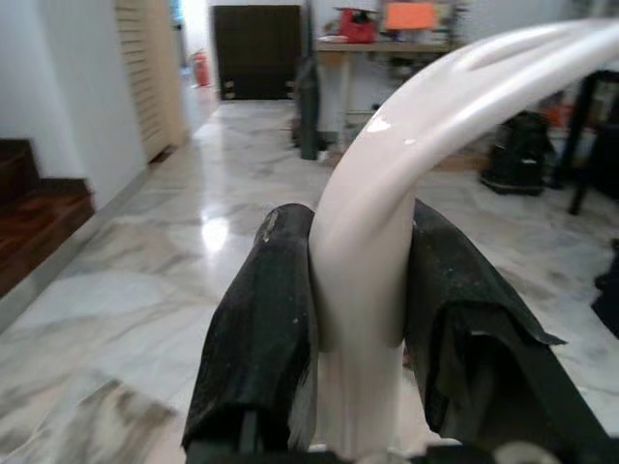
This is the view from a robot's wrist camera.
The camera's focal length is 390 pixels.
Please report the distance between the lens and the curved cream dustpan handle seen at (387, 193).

6.2 centimeters.

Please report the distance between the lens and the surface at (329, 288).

7.0 centimeters.

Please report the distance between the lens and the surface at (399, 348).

8.5 centimeters.

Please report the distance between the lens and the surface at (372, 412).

9.0 centimeters.

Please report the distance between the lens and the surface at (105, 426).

93.3 centimeters.

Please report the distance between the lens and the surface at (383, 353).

8.1 centimeters.

